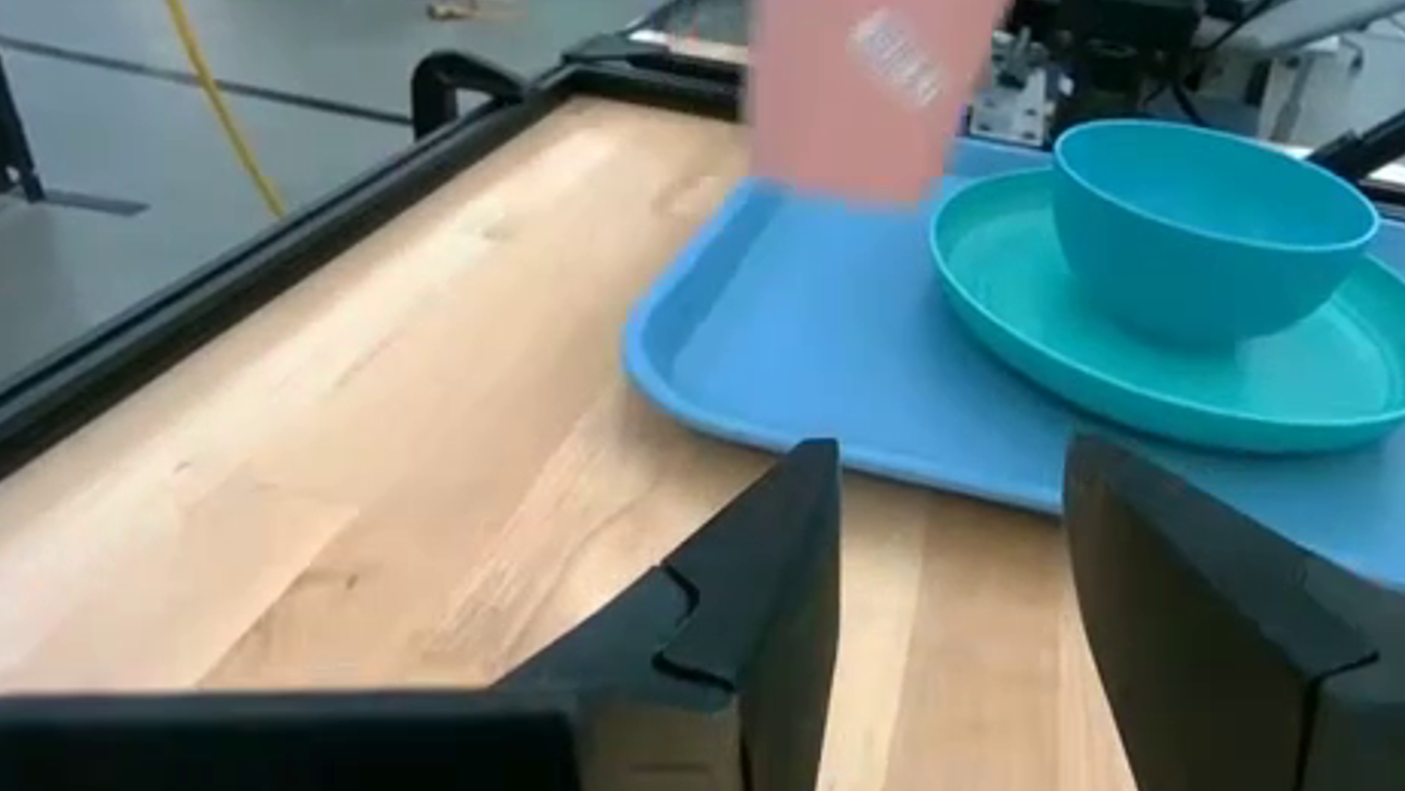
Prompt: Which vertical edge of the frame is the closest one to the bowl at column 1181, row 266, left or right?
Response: right

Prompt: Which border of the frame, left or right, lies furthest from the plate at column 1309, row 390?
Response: left

